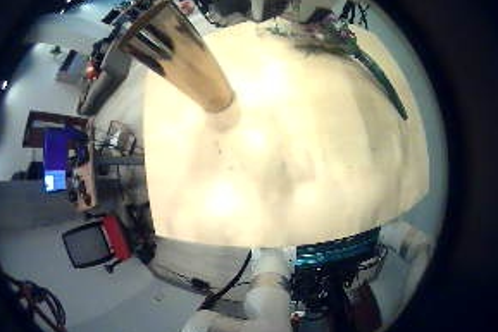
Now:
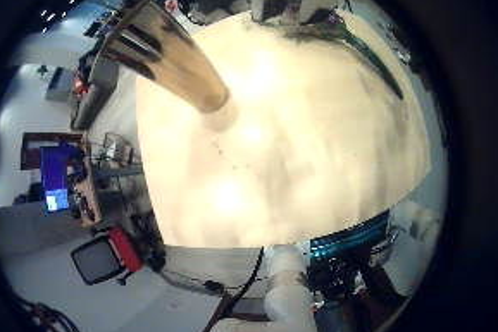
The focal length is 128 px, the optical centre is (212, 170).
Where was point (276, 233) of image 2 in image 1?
[265, 236]
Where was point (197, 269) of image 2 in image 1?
[185, 265]
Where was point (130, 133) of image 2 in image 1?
[135, 123]
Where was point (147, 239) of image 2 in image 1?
[139, 230]
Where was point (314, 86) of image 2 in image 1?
[319, 99]
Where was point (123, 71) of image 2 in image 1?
[135, 63]
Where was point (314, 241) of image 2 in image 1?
[301, 249]
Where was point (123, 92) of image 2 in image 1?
[133, 82]
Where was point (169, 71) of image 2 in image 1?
[179, 69]
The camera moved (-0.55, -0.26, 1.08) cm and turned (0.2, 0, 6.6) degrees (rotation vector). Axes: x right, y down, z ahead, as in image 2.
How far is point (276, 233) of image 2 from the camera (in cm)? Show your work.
Same point in image 1: (265, 236)
Lens distortion: too large to triangulate
Depth by eye ≈ 28.6 cm
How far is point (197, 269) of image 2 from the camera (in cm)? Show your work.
Same point in image 1: (185, 265)
Lens distortion: too large to triangulate
Depth by eye ≈ 127.4 cm
